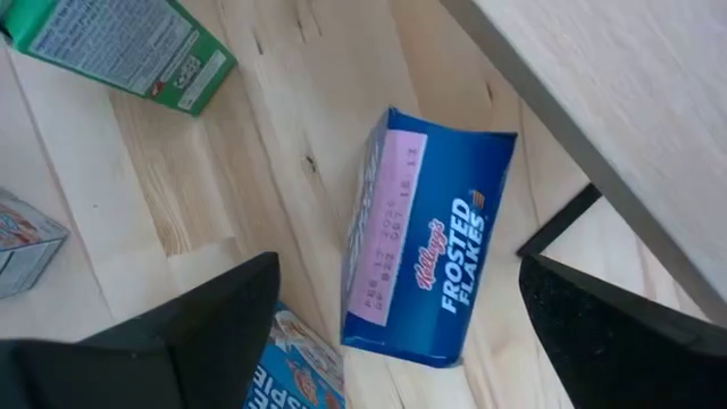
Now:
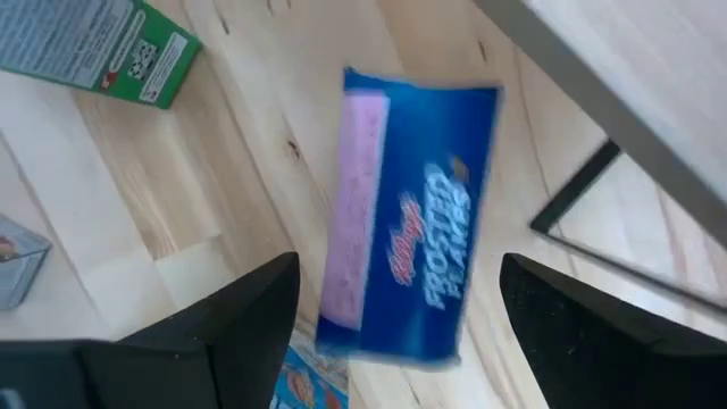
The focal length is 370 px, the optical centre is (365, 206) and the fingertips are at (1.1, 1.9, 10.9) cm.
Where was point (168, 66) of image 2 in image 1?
[206, 79]
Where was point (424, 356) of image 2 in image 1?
[432, 355]
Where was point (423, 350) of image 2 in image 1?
[433, 349]
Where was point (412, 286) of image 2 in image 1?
[431, 290]
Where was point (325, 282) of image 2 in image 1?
[353, 285]
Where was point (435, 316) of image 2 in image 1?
[447, 318]
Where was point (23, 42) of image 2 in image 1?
[103, 54]
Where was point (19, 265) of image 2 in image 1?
[39, 250]
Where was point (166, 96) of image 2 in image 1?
[199, 104]
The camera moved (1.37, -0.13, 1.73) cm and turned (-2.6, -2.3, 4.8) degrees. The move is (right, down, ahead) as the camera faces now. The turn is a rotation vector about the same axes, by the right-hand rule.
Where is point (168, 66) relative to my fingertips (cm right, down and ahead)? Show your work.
Match in image 1: (206, 79)
Lens distortion: small
Corrected for the turn = (206, 79) rotated by (2.6, 2.3, -4.8) degrees = (210, 76)
Disparity in x = 210 − 168 = 42 px
Pixels from centre = 210 − 365 = -155 px
Depth = (focal length × move right − pixels from centre × move ahead) / disparity = (370 × 1.37 − (-155) × 1.73) / 42 = (506.9 − (-268.15)) / 42 = 775.05 / 42 = 18.5 cm
Right of the camera ≈ -10.0 cm
Down from the camera ≈ -7.1 cm
From the fingertips = (right, down, depth) − fingertips = (-10.0, -7.1, 18.5) − (1.1, 1.9, 10.9) = (-11.1, -9.0, 7.6) cm
If I closed now, would that point be between the fingertips? no
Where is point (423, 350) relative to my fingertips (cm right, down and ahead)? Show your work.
Match in image 1: (433, 349)
Lens distortion: small
Corrected for the turn = (433, 349) rotated by (2.6, 2.3, -4.8) degrees = (458, 324)
Disparity in x = 458 − 423 = 35 px
Pixels from centre = 458 − 365 = 93 px
Depth = (focal length × move right − pixels from centre × move ahead) / disparity = (370 × 1.37 − 93 × 1.73) / 35 = (506.9 − 160.89) / 35 = 346.01 / 35 = 9.9 cm
Right of the camera = (x − centre x) × depth / focal length = (423 − 365) × 9.9 / 370 = 1.6 cm
Down from the camera = (y − centre y) × depth / focal length = (350 − 206) × 9.9 / 370 = 3.9 cm
From the fingertips = (right, down, depth) − fingertips = (1.6, 3.9, 9.9) − (1.1, 1.9, 10.9) = (0.5, 2.0, -1.0) cm
If I closed now, would that point be between the fingertips? maybe
